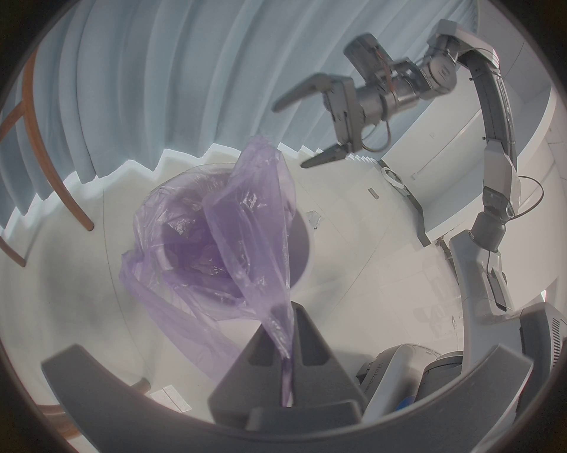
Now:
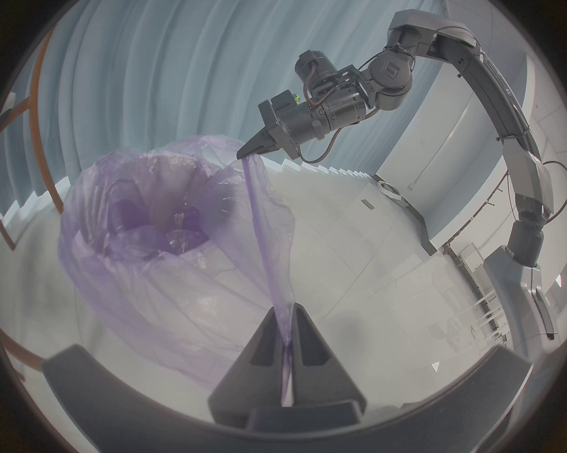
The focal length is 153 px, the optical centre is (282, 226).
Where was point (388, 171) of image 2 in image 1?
[393, 158]
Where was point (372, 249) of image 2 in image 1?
[375, 240]
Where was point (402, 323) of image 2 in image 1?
[395, 306]
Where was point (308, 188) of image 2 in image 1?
[322, 176]
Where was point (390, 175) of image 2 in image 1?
[395, 163]
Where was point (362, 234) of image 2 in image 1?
[368, 225]
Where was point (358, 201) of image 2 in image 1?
[365, 189]
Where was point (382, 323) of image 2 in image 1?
[380, 305]
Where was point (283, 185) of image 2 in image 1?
[300, 174]
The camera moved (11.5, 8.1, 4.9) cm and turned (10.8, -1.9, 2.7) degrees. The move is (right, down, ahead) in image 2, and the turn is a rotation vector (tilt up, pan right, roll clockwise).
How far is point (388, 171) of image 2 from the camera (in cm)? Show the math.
In image 1: (393, 158)
Lens distortion: too large to triangulate
Depth ≈ 208.1 cm
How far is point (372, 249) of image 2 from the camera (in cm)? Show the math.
In image 1: (375, 240)
Lens distortion: too large to triangulate
Depth ≈ 71.7 cm
